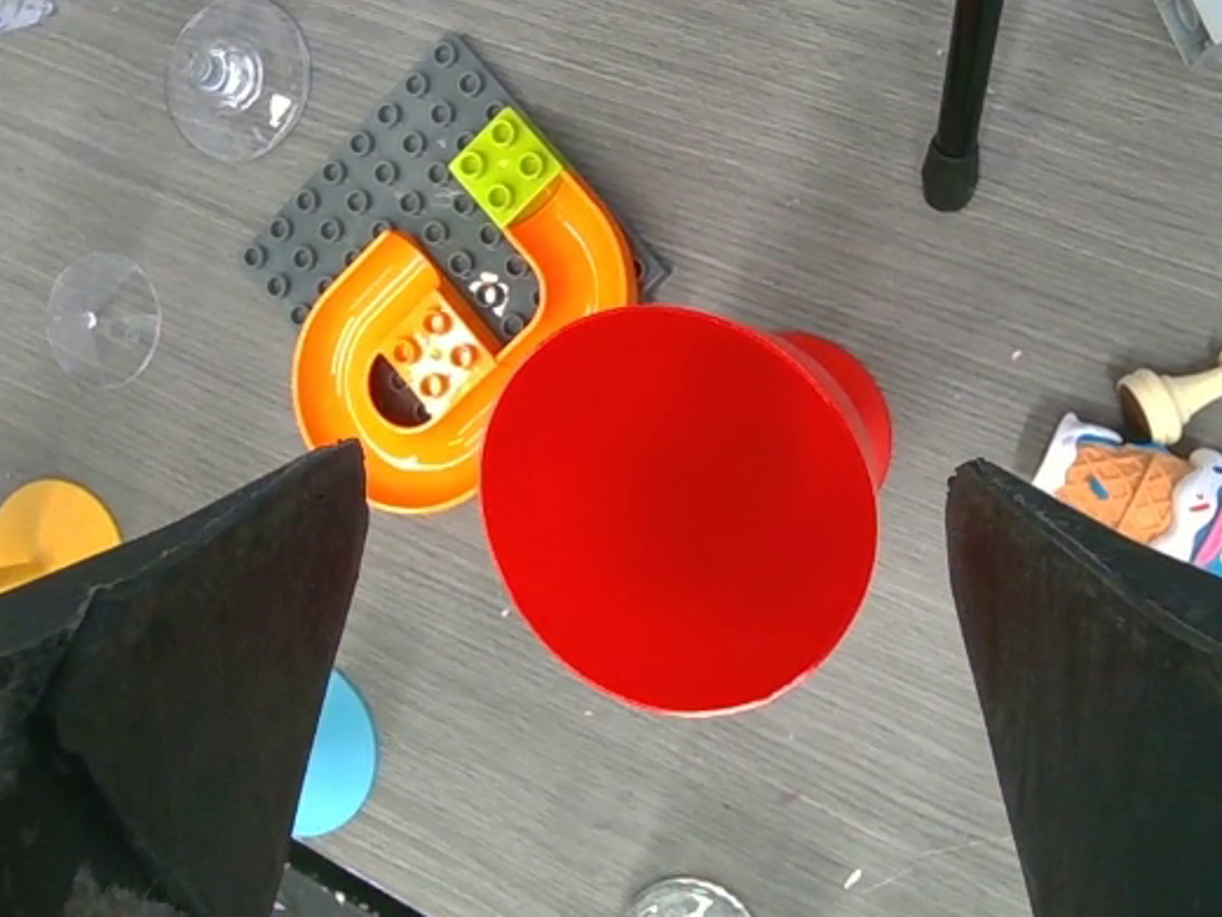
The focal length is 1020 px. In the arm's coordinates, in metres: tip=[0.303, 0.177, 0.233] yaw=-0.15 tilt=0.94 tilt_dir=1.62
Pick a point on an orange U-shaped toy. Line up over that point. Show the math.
Orange U-shaped toy: pixel (395, 317)
Going straight down, the gripper lands at: (732, 448)
Offset right in the picture: about -0.151 m
Offset up in the picture: about 0.039 m
Picture right, in the arm's axes = (cos(yaw), sin(yaw)) = (cos(-0.15), sin(-0.15)) = (0.989, -0.149)
Picture up, in the arm's axes = (-sin(yaw), cos(yaw)) = (0.149, 0.989)
Move = offset right * picture right + offset up * picture up = -0.151 * (0.989, -0.149) + 0.039 * (0.149, 0.989) = (-0.144, 0.061) m
New position = tip + move = (0.303, 0.177) + (-0.144, 0.061) = (0.159, 0.238) m
Distance to move = sqrt((-0.144)^2 + 0.061^2) = 0.156 m
Lined up before the move (within 0.02 m)? 0.156 >= 0.02, so no
